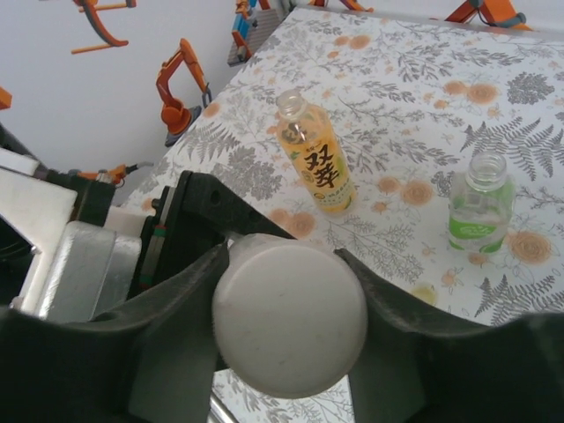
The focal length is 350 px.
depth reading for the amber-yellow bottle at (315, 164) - 15.9 inches.
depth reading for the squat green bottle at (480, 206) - 12.7 inches.
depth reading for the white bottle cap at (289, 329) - 3.7 inches.
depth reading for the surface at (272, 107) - 26.7 inches.
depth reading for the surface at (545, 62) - 20.1 inches.
